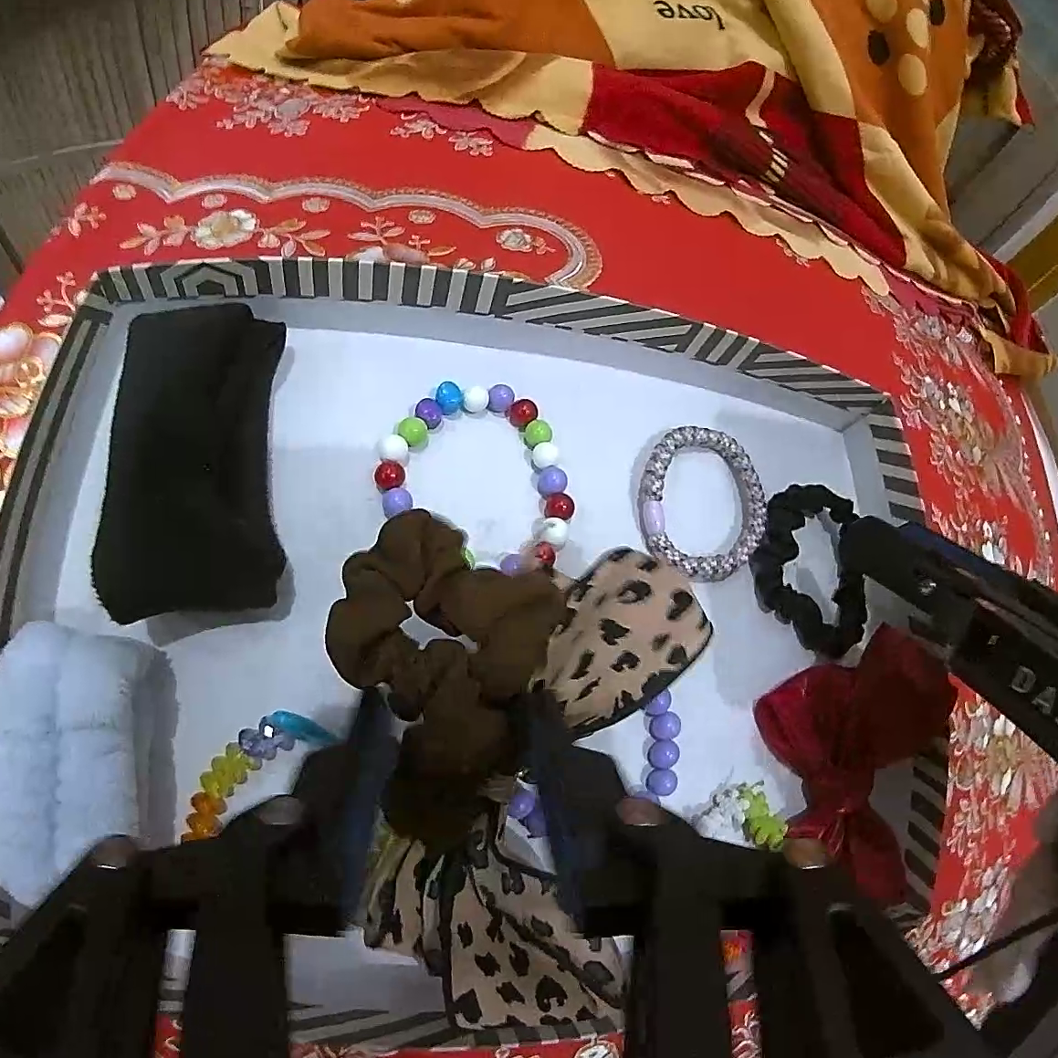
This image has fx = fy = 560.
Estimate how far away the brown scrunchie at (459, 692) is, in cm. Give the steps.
Physical size ≈ 4.2 cm
Opposite edges: (326, 648), (507, 705)
Size in the image = sqrt((507 - 326)^2 + (705 - 648)^2) = 190 px
Depth = focal length * physical size / size in the image = 560 * 4.2 / 190 = 12.4 cm
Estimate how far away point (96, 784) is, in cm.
11.6
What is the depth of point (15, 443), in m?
0.163
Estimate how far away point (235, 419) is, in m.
0.159
